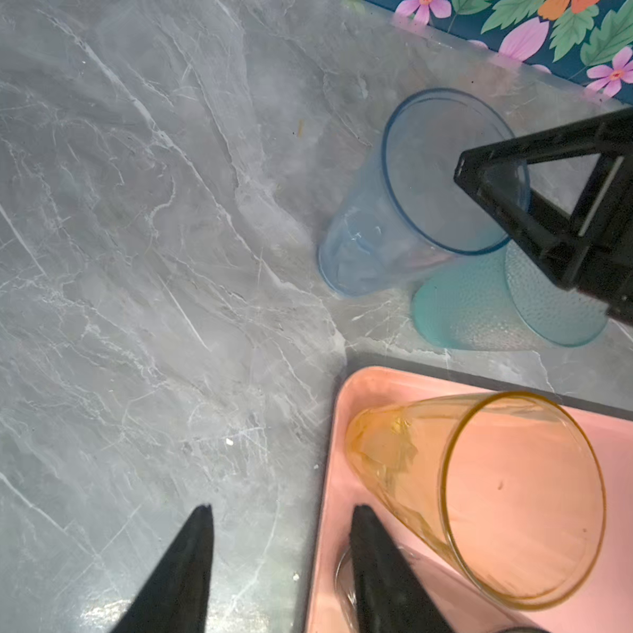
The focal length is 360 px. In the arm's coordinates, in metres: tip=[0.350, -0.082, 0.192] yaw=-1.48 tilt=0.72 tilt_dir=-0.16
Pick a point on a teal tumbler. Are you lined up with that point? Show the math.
Teal tumbler: at (475, 314)
Where the gripper would land if it went straight down: (230, 452)
Gap right in the image: about 0.149 m
Gap up in the image: about 0.085 m
Image right, in the arm's axes = (cos(yaw), sin(yaw)) = (cos(-1.48), sin(-1.48)) = (0.091, -0.996)
Image up, in the arm's axes = (-sin(yaw), cos(yaw)) = (0.996, 0.091)
Move = gap right * image right + gap up * image up = 0.149 * (0.091, -0.996) + 0.085 * (0.996, 0.091) = (0.098, -0.141) m
New position = tip + move = (0.350, -0.082) + (0.098, -0.141) = (0.448, -0.223) m
Distance to move = sqrt(0.098^2 + (-0.141)^2) = 0.172 m
Lined up (within 0.02 m)? 0.172 >= 0.02, so no
